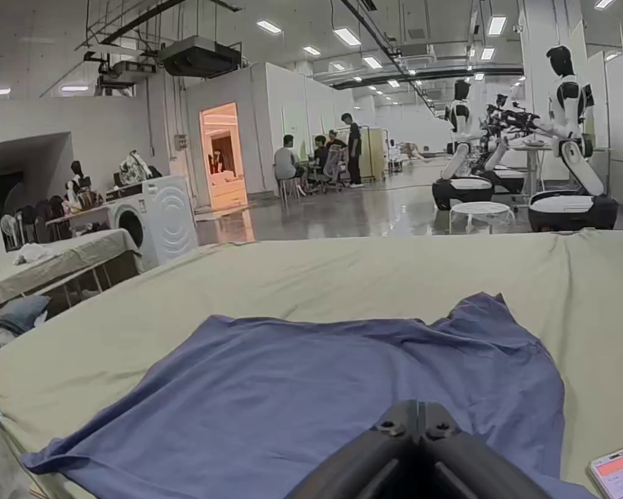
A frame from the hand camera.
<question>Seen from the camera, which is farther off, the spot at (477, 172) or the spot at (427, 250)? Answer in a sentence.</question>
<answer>The farther one is the spot at (477, 172).</answer>
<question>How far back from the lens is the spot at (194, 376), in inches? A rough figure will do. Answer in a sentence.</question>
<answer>It's about 21 inches away.</answer>
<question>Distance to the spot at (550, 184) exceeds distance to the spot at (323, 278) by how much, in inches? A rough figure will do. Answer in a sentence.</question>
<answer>The gap is 142 inches.</answer>
